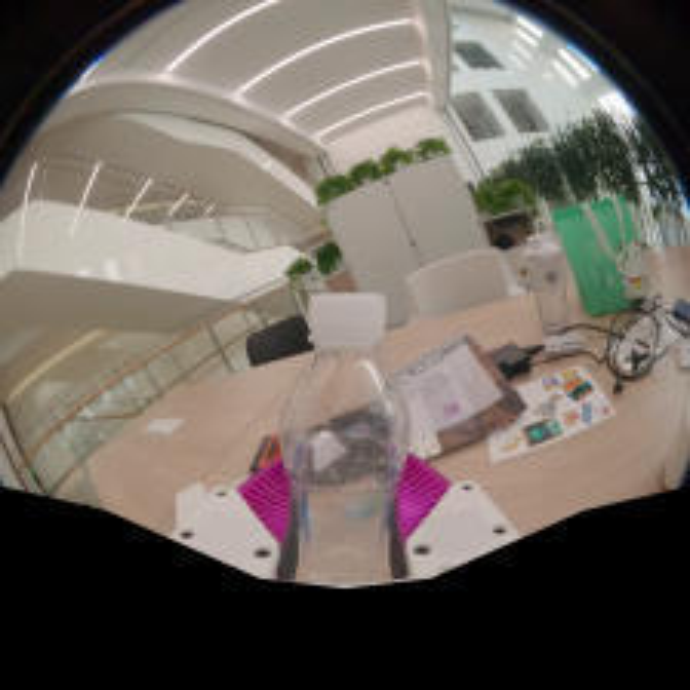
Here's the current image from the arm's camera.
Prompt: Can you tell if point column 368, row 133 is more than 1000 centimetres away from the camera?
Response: No

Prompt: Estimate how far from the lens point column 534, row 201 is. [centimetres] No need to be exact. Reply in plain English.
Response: Point column 534, row 201 has a depth from the camera of 215 centimetres.

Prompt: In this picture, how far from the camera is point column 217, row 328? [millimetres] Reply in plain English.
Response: Point column 217, row 328 has a depth from the camera of 3580 millimetres.

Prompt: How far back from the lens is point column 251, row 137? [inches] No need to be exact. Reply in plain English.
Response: The distance between the lens and point column 251, row 137 is 181 inches.

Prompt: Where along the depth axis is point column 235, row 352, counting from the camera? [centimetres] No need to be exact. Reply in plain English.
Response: Measured from the camera, point column 235, row 352 is 383 centimetres away.

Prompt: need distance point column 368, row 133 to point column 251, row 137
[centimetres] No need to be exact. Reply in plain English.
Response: The vector from point column 368, row 133 to point column 251, row 137 has a length of 352 centimetres.

